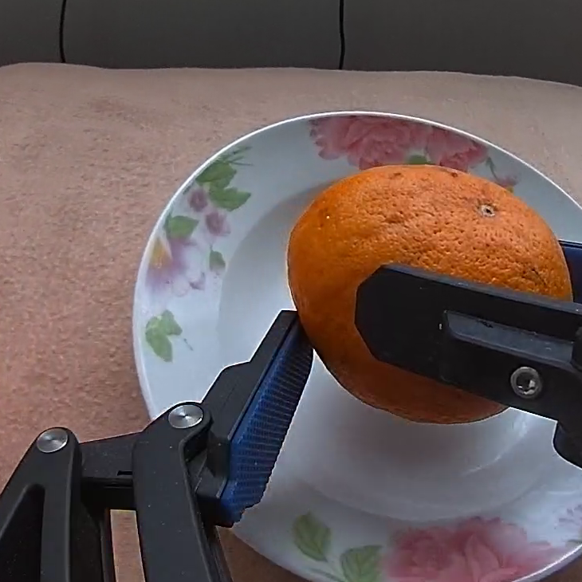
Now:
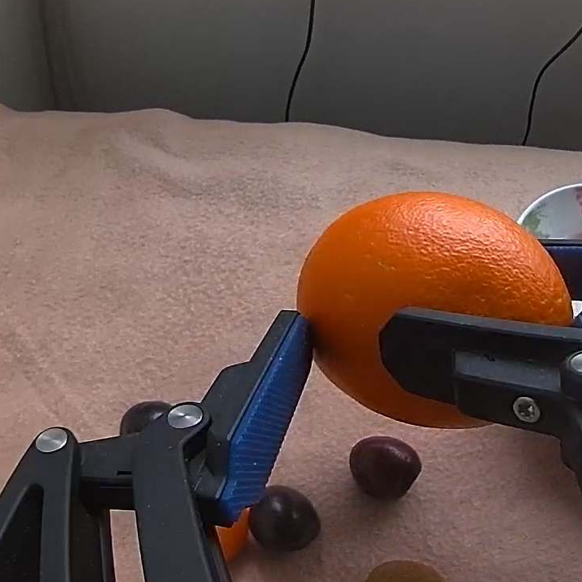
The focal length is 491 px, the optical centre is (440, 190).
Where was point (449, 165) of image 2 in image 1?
[173, 98]
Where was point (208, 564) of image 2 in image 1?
on the gripper
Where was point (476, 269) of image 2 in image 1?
moved
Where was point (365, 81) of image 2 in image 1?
[138, 5]
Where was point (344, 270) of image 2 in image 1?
moved
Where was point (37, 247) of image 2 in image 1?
out of view
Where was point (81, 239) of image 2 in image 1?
out of view
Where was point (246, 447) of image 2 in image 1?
on the gripper
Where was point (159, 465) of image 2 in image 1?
on the gripper
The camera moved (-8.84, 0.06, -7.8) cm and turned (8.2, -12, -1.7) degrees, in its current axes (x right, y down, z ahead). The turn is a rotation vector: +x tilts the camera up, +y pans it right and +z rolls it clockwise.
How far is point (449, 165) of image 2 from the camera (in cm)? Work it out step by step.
Same point in image 1: (173, 98)
Lens distortion: too large to triangulate
Estimated depth ~ 31.7 cm
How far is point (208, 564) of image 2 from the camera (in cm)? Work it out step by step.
Same point in image 1: it moves with the camera, so can't triangulate
Estimated depth ~ 4.2 cm
